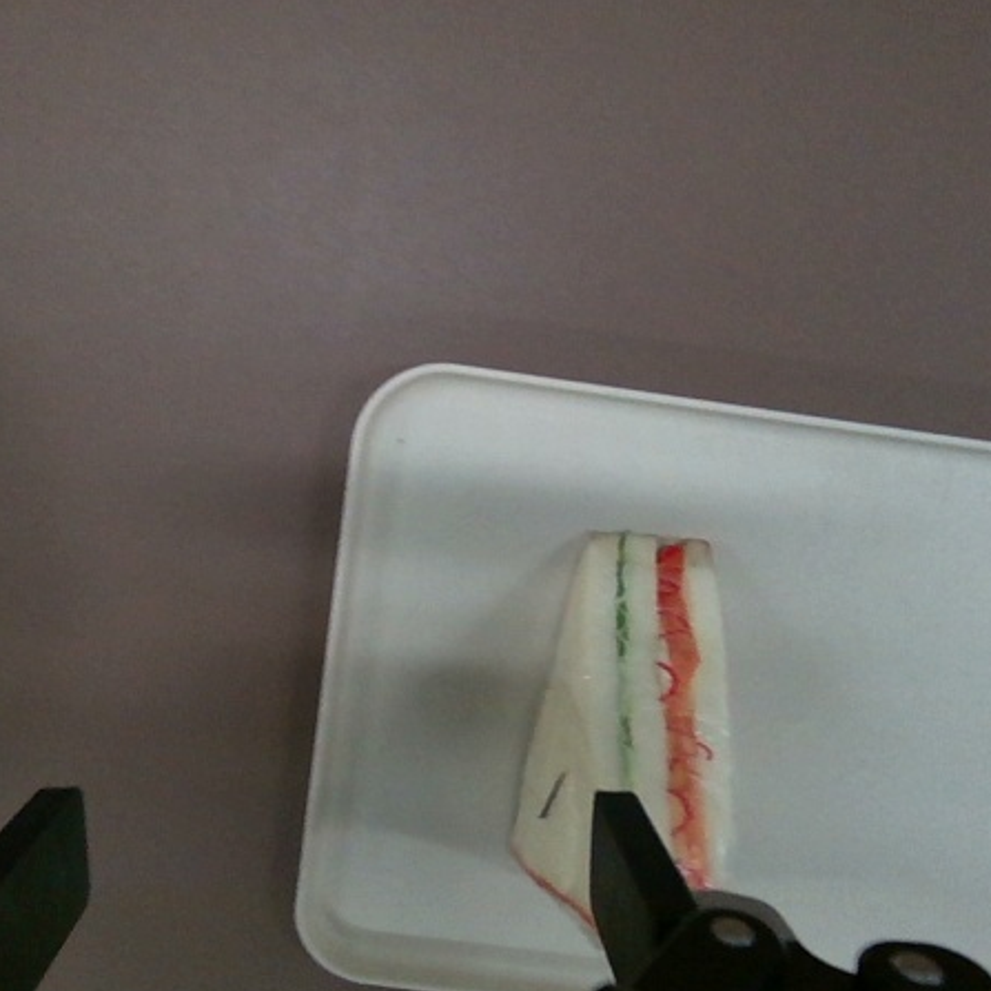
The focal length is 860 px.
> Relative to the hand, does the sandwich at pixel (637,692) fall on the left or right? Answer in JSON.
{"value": "right"}
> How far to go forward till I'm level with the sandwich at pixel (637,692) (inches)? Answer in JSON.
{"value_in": 5.0}
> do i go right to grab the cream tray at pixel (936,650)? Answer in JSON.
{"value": true}
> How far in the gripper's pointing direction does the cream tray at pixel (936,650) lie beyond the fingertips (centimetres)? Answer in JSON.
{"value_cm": 17.5}
